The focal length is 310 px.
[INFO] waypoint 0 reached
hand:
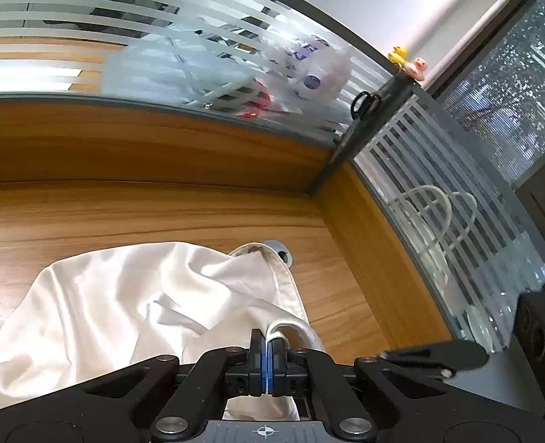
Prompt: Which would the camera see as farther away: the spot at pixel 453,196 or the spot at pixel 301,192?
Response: spot at pixel 301,192

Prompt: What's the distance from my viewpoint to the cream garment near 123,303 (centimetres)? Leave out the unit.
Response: 27.4

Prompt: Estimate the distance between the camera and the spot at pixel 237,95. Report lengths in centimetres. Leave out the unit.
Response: 38.1

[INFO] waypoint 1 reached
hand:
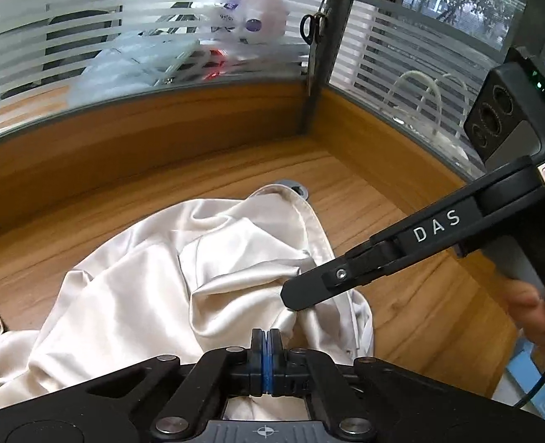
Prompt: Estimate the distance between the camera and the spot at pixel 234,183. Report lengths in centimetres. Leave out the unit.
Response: 42.8

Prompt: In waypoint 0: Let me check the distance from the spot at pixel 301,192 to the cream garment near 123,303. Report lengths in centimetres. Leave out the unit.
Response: 40.0

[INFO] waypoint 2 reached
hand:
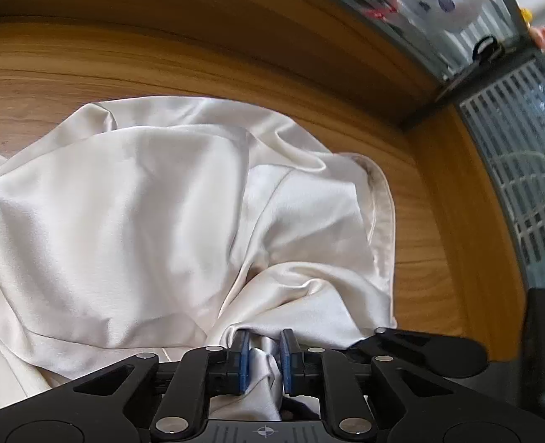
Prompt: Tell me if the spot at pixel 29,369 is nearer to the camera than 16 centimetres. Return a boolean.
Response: true

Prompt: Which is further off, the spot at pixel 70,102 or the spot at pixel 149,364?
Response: spot at pixel 70,102

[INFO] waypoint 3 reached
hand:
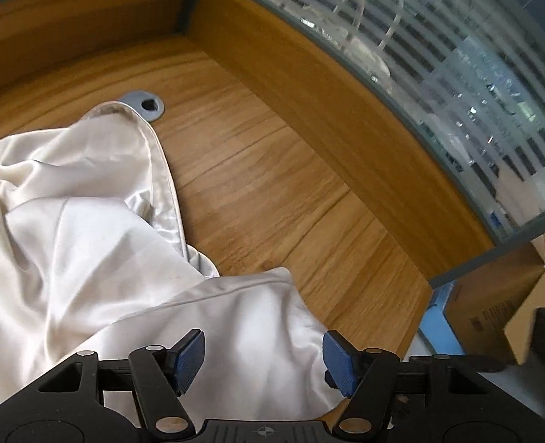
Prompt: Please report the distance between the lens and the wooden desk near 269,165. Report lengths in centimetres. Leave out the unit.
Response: 33.5

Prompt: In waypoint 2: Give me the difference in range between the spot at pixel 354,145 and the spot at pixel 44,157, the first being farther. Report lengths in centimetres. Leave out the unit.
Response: 21.3

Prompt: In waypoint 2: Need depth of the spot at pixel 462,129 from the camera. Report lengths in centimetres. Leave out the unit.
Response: 39.8

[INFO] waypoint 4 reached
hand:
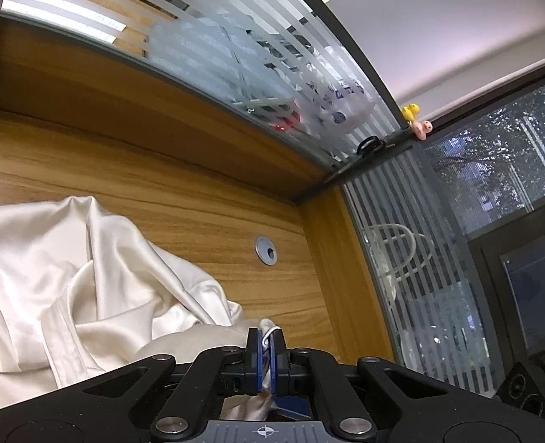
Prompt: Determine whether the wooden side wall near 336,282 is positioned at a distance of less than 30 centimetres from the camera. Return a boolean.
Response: false

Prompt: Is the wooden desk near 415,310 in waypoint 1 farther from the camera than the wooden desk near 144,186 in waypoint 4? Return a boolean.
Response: false

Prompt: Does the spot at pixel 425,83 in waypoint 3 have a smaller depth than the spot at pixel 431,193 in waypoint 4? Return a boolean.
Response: true

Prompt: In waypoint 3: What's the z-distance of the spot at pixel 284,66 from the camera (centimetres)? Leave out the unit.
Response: 35.3

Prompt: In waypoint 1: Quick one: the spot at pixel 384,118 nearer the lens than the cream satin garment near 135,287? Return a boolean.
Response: false

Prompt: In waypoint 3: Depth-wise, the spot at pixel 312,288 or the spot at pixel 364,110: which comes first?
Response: spot at pixel 312,288

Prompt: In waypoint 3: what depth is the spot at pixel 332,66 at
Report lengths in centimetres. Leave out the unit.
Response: 32.4

